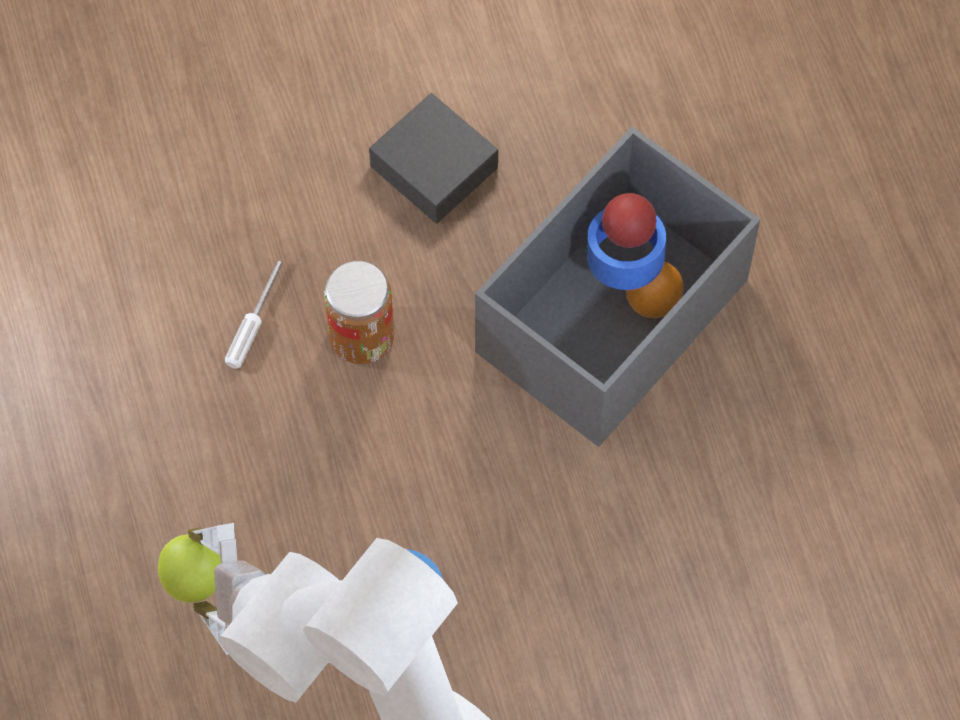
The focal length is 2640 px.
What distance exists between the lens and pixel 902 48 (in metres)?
3.50

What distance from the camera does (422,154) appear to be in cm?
337.9

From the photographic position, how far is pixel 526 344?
3.17 metres

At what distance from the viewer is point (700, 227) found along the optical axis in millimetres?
3324

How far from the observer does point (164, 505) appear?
323.7 cm

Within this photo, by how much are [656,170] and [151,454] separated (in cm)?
71.8

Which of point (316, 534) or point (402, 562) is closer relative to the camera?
point (402, 562)

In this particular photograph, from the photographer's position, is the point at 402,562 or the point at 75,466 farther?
the point at 75,466

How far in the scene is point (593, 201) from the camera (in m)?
3.30

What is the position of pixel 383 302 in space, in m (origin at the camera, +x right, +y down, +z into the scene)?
(-0.117, -0.070, 3.197)

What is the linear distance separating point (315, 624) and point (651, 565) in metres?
0.68

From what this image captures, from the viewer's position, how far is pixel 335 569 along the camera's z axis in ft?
10.51

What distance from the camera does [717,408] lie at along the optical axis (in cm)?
329.0

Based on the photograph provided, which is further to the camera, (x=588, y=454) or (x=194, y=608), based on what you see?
(x=588, y=454)

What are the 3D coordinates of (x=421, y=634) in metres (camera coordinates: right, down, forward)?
(-0.059, 0.275, 2.650)

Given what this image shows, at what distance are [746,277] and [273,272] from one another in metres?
0.60

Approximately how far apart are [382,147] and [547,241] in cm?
27.8
